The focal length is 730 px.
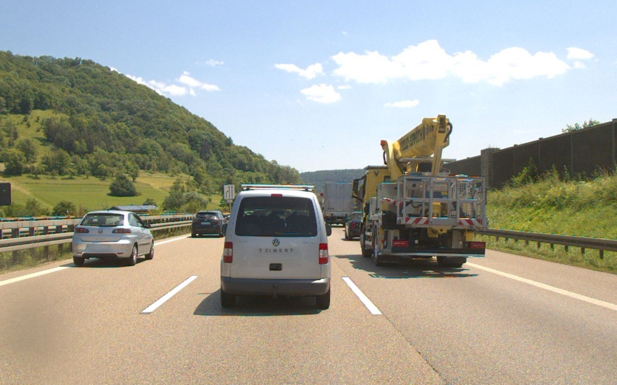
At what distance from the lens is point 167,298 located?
40.4ft

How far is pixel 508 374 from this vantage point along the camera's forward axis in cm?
696

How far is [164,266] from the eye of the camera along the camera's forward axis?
1956 centimetres

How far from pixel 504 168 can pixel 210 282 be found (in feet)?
136

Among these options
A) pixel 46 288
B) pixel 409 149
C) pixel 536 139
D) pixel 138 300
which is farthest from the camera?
pixel 536 139

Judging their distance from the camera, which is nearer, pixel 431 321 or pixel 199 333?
pixel 199 333

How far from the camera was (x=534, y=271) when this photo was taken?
60.7 ft

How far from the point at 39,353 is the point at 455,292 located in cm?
832

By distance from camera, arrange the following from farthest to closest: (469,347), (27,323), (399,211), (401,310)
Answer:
(399,211), (401,310), (27,323), (469,347)

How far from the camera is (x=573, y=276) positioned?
56.4ft

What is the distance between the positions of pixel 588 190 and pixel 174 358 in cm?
2972

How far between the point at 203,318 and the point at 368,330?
242cm

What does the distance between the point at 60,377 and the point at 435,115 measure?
13.5 metres

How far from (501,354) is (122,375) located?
4.01m

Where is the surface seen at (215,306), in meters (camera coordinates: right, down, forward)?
(-1.48, 1.72, 11.47)

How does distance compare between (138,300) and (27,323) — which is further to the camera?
(138,300)

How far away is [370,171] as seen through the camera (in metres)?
24.3

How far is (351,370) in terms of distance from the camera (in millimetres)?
6945

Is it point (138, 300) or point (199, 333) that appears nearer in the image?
point (199, 333)

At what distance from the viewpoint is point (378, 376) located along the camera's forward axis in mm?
6735

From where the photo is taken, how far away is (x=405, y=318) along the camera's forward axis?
1035cm

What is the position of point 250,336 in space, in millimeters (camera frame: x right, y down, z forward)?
(-700, 1665, 8765)

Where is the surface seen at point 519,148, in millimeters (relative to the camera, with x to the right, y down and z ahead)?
(14385, -2880, 49894)
